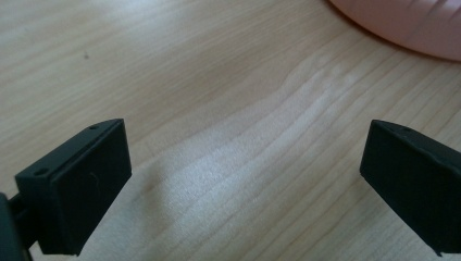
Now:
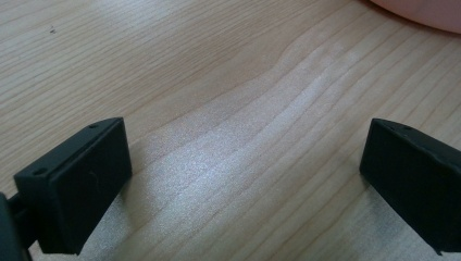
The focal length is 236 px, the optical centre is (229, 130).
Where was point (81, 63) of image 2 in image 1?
[110, 85]
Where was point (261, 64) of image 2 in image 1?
[268, 86]
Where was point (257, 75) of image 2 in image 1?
[265, 96]
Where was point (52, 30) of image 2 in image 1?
[86, 56]
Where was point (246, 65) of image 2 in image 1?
[255, 87]
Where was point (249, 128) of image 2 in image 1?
[258, 143]
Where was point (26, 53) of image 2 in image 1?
[64, 76]
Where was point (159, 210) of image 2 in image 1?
[180, 214]
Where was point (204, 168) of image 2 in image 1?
[219, 177]
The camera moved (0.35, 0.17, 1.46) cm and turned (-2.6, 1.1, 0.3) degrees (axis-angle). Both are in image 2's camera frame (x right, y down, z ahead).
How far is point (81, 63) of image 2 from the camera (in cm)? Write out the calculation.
Match in image 1: (110, 85)
Lens distortion: small
Corrected for the turn = (110, 85) rotated by (2.6, -1.1, -0.3) degrees = (103, 74)
Parallax in x = 103 − 81 = 22 px
Pixels from centre = 103 − 229 = -126 px
Depth = (focal length × move right − pixels from centre × move ahead) / parallax = (236 × 0.35 − (-126) × 1.46) / 22 = (82.6 − (-183.96)) / 22 = 266.56 / 22 = 12.1 cm
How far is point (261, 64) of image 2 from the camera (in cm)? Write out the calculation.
Match in image 1: (268, 86)
Lens distortion: small
Corrected for the turn = (268, 86) rotated by (2.6, -1.1, -0.3) degrees = (263, 75)
Parallax in y = 75 − 64 = 11 px
Pixels from centre = 75 − 130 = -55 px
Depth = (focal length × move down − pixels from centre × move ahead) / parallax = (236 × 0.17 − (-55) × 1.46) / 11 = (40.12 − (-80.3)) / 11 = 120.42 / 11 = 10.9 cm
